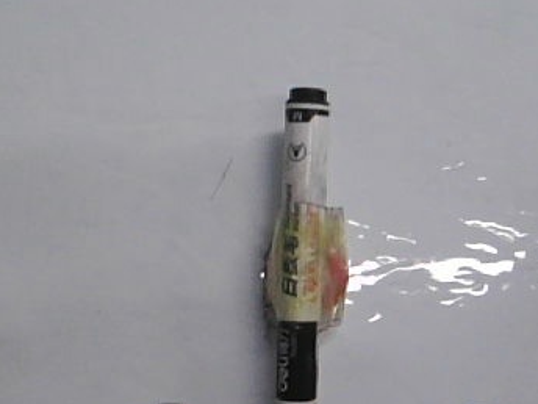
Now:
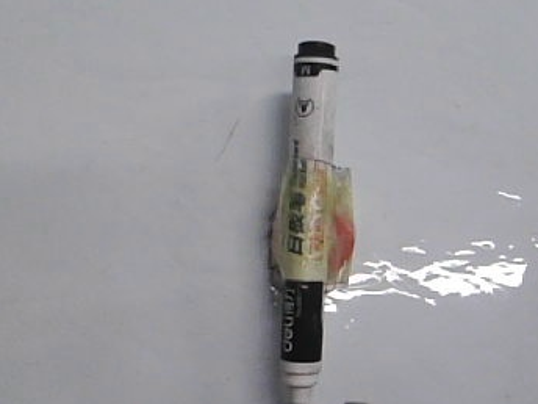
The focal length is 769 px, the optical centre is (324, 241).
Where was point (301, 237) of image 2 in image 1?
[294, 279]
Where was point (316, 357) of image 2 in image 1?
[311, 396]
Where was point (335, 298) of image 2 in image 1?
[329, 333]
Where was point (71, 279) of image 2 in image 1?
[68, 320]
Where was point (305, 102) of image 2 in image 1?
[298, 147]
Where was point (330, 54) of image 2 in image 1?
[322, 99]
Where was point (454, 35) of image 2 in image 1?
[444, 72]
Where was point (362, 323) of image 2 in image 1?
[356, 358]
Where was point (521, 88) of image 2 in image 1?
[511, 123]
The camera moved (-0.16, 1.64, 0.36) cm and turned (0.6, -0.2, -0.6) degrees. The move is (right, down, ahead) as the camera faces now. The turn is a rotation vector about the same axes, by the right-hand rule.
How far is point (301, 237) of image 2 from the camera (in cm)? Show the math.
In image 1: (294, 279)
Lens distortion: small
Without the rotation = (294, 279) rotated by (-0.6, 0.2, 0.6) degrees = (296, 287)
Shift in y = 287 - 237 = 50 px
Pixels from centre = 287 - 241 = 46 px
Depth = (focal length * move down - pixels from centre * move ahead) / shift = (769 * 1.64 - 46 * 0.36) / 50 = (1261.16 - 16.56) / 50 = 1244.6 / 50 = 24.9 cm
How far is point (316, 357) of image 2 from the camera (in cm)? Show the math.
In image 1: (311, 396)
Lens distortion: small
Without the rotation = (311, 396) rotated by (-0.6, 0.2, 0.6) degrees = (312, 404)
Shift in y = 404 - 357 = 47 px
Pixels from centre = 404 - 241 = 163 px
Depth = (focal length * move down - pixels from centre * move ahead) / shift = (769 * 1.64 - 163 * 0.36) / 47 = (1261.16 - 58.68) / 47 = 1202.48 / 47 = 25.6 cm
